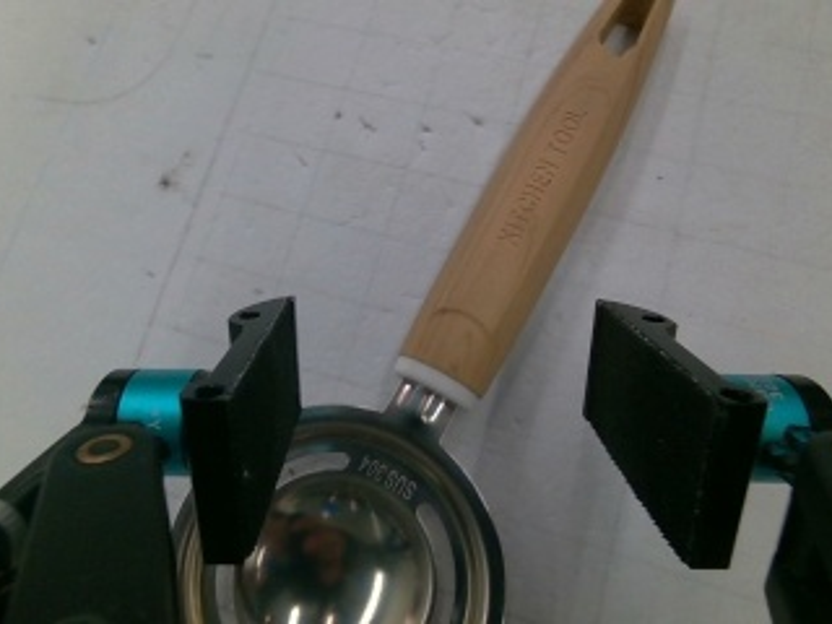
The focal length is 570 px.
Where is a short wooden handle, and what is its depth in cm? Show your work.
Position in the image: (536, 196)
Endpoints: (503, 160), (586, 205)
Size in pixels = √((586 - 503)² + (205 - 160)²) = 94 px
Physical size ≈ 2.2 cm
Distance = focal length · physical size / size in pixels = 570 · 2.2 / 94 = 13.3 cm
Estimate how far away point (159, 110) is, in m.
0.165
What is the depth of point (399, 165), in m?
0.154
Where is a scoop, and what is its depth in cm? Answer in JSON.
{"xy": [375, 552], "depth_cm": 12.2}
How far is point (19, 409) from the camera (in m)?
0.147
